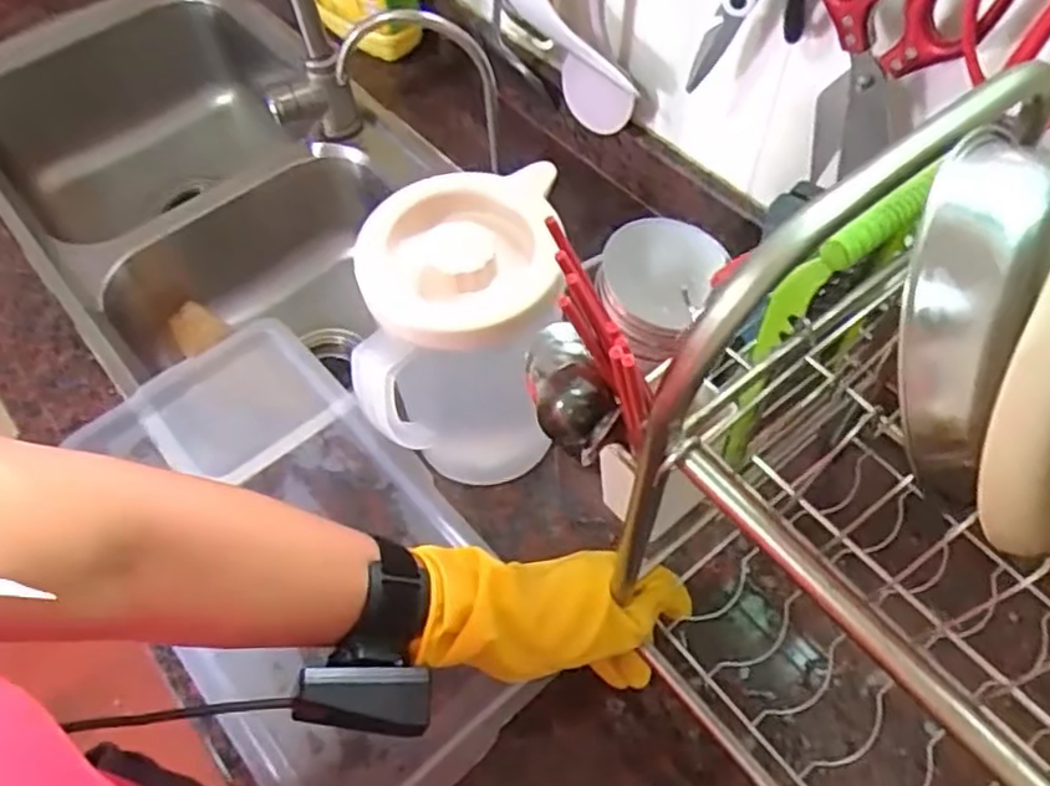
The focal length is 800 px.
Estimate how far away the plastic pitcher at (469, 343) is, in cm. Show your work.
Edges: (458, 171), (456, 482)
Real size ~ 22.8 cm
Size in pixels = sqrt((458 - 456)**2 + (482 - 171)**2) = 311 px
Distance from the camera = focal length * real size / size in pixels = 800 * 22.8 / 311 = 58.6 cm
